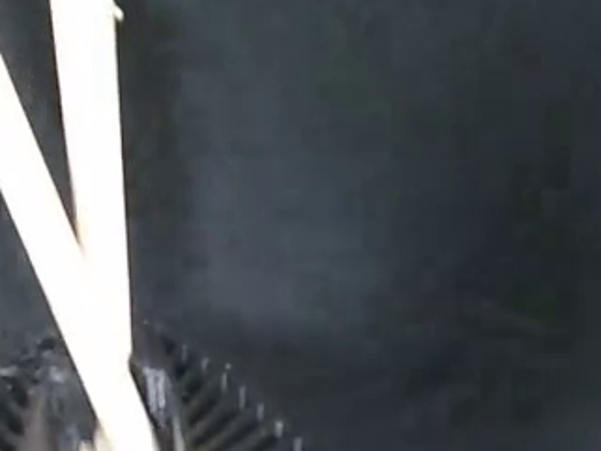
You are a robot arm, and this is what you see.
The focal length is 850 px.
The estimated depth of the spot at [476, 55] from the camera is 13 cm.
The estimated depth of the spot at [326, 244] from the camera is 13 cm.
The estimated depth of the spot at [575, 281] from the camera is 14 cm.
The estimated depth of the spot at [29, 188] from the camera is 11 cm.
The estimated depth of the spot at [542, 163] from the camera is 13 cm.
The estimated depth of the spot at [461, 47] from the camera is 12 cm.
